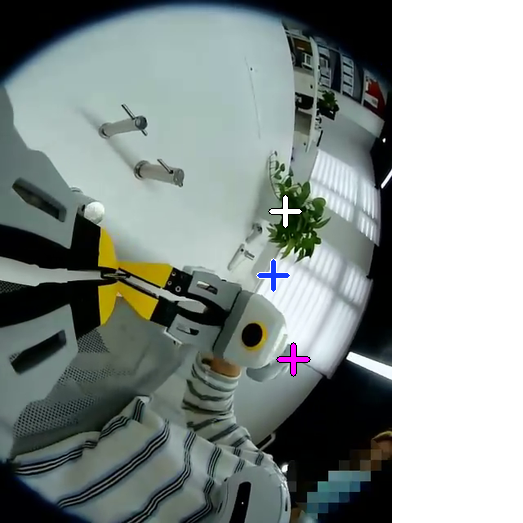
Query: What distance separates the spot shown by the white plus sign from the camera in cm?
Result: 66 cm
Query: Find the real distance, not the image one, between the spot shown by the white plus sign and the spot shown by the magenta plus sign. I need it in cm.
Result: 219 cm
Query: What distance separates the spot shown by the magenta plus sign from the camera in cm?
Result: 191 cm
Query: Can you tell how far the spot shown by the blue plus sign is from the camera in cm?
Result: 227 cm
